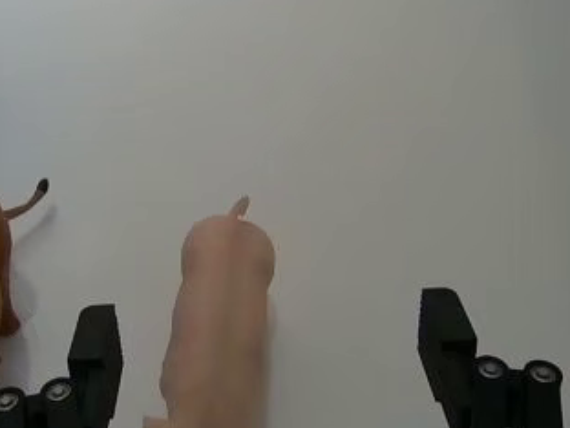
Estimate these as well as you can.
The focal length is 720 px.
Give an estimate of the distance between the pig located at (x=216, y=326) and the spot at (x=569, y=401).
5.4 inches.
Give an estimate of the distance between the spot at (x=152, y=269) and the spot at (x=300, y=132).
4.0 inches.
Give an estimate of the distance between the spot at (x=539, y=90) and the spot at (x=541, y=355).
6.7 inches.
